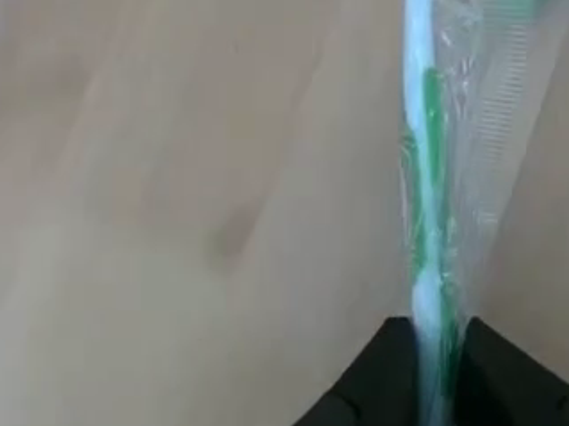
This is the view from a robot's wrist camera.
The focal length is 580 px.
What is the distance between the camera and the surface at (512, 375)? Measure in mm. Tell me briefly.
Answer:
From the lens, the surface at (512, 375) is about 74 mm away.
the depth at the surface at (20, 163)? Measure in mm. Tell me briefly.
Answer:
The surface at (20, 163) appears at a camera distance of 135 mm.
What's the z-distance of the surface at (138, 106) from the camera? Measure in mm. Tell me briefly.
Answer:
The surface at (138, 106) is at a depth of 130 mm.
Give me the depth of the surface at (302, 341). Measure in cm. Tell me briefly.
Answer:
Seen from the camera, the surface at (302, 341) lies at a depth of 11.5 cm.
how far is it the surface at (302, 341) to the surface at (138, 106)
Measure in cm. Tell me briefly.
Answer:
The surface at (138, 106) lies at a distance from the surface at (302, 341) of about 6.1 cm.
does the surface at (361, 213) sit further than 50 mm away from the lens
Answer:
yes
